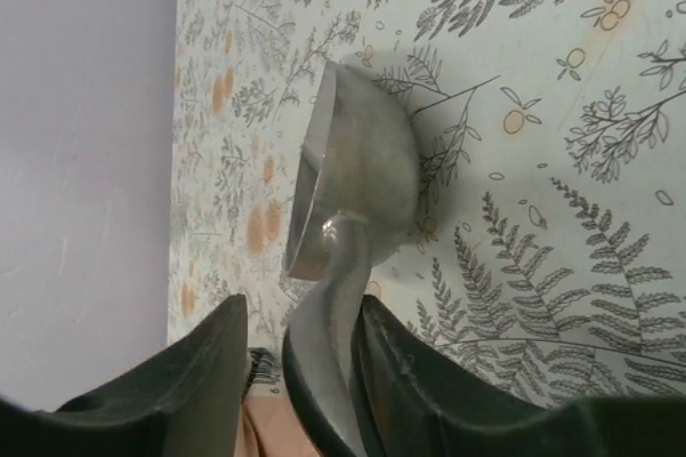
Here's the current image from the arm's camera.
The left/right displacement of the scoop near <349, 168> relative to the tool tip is 1.6 centimeters to the right.
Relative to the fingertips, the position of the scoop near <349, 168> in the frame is higher.
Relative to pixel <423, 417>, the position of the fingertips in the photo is higher.
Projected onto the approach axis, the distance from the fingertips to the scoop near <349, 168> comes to 5.7 centimeters.
